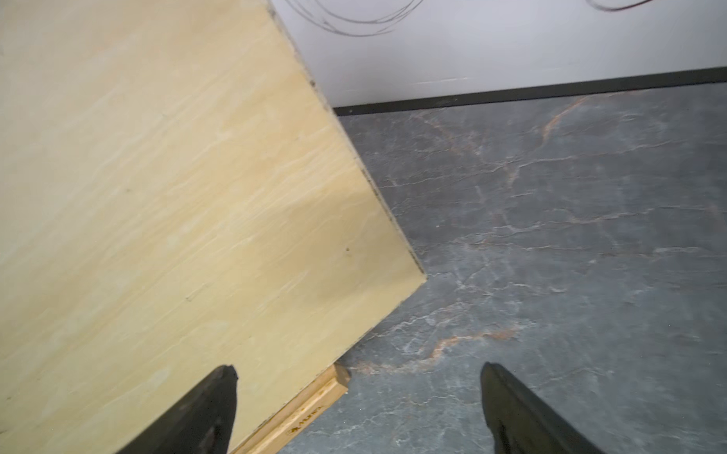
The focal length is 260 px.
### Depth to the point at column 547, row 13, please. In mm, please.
292 millimeters.

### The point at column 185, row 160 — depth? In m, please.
0.13 meters.

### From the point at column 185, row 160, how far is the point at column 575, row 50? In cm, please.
42 centimeters.

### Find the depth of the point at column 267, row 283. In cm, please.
17 centimeters.

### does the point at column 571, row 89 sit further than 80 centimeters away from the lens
No.

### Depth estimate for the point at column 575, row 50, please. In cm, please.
32 centimeters.

